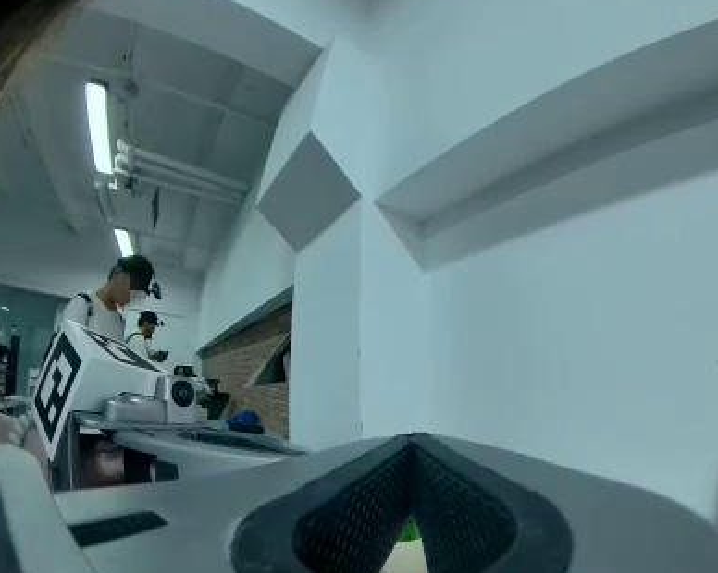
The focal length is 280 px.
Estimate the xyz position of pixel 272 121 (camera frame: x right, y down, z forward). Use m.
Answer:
(-0.766, -1.392, 2.205)

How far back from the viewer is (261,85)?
6.170ft

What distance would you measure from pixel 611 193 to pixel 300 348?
0.831 meters

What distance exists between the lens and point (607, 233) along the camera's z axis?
14.00 inches

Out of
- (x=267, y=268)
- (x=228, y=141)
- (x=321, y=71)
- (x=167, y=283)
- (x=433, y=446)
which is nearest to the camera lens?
(x=433, y=446)

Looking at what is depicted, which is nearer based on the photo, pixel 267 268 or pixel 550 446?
pixel 550 446

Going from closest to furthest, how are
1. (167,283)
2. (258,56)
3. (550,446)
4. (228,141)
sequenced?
(550,446) < (258,56) < (228,141) < (167,283)

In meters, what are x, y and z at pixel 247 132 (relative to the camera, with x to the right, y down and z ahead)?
(-1.024, -1.353, 2.304)

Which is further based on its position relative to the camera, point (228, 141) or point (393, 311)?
point (228, 141)

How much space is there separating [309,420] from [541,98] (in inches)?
33.47

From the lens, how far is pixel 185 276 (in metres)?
4.820

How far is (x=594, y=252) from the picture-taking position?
37.1cm

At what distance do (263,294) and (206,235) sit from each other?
317.8 centimetres

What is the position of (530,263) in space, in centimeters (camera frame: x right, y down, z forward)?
(32.7, -4.8, 47.3)

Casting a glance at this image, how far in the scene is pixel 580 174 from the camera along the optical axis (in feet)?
1.338

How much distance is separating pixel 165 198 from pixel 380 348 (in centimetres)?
371.7

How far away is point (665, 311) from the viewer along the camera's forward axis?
262 mm

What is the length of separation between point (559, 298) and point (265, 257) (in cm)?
148.4

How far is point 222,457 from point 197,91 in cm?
270.9

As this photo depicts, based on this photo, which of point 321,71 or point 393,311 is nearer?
point 393,311

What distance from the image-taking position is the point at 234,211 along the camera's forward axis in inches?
126.79

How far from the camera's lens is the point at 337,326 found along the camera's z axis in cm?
64.3

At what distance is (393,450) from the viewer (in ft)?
0.305
